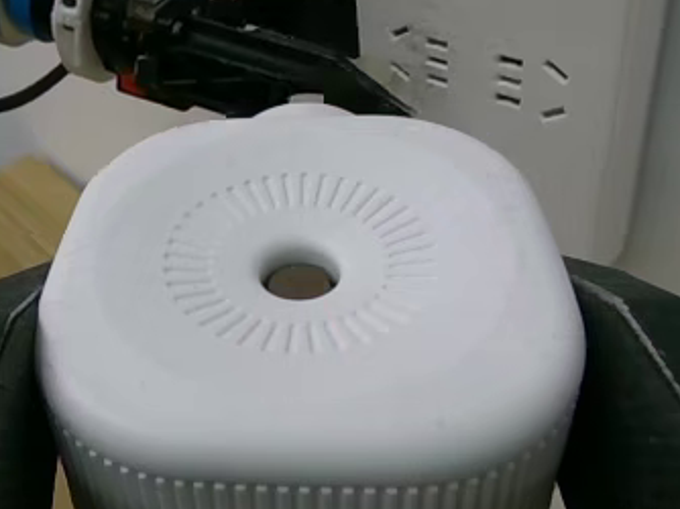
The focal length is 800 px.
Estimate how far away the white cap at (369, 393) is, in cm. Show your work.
True span ≈ 4.8 cm
Opposite edges: (41, 374), (571, 405)
Span in the image = sqrt((571 - 41)^2 + (405 - 374)^2) = 531 px
Depth = focal length * true span / span in the image = 800 * 4.8 / 531 = 7.2 cm
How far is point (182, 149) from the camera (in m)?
0.10
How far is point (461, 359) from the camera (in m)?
0.07
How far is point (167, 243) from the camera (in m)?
0.09
